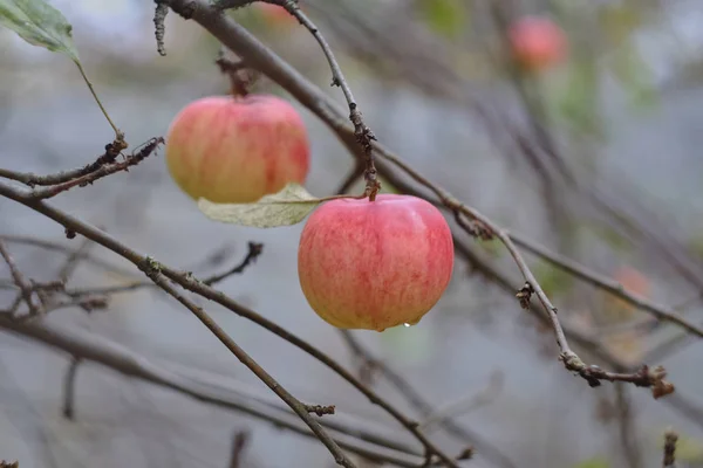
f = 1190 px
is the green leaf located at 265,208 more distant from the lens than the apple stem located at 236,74 no
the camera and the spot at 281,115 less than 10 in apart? no
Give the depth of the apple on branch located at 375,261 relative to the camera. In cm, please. approximately 45.5 cm
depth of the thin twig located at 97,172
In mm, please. approximately 419 mm
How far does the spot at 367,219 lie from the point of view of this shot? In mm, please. approximately 458 mm
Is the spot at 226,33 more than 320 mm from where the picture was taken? yes
